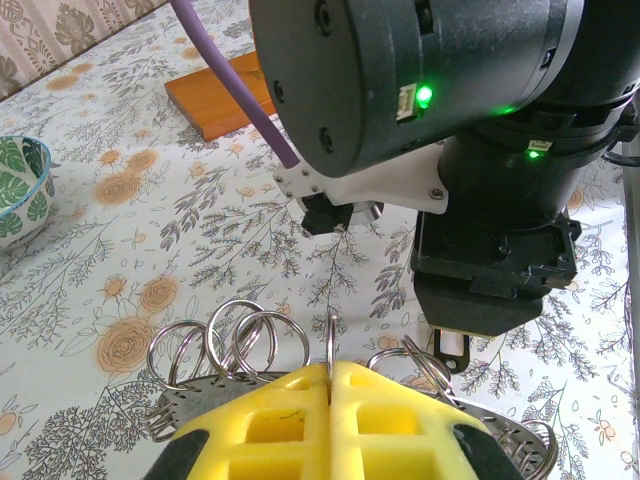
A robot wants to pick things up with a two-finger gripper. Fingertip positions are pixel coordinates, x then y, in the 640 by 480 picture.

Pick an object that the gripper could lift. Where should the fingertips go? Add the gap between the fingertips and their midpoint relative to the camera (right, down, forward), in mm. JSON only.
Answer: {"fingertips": [[390, 332], [394, 384]], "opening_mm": 33, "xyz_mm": [43, 72, 241]}

